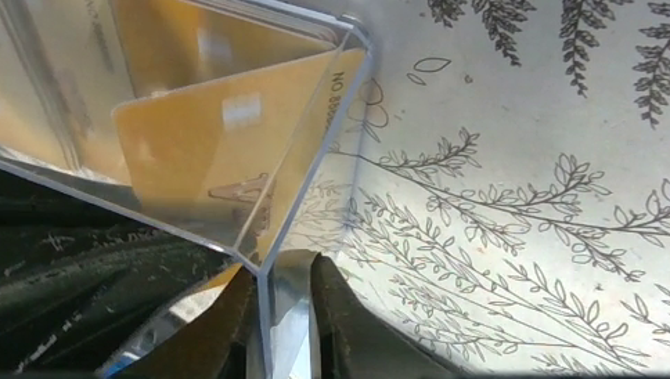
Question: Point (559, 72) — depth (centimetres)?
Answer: 11.1

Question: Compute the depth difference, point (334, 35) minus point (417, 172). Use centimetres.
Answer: -2.0

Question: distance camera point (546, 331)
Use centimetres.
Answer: 16.8

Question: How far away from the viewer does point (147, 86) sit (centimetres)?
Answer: 17.5

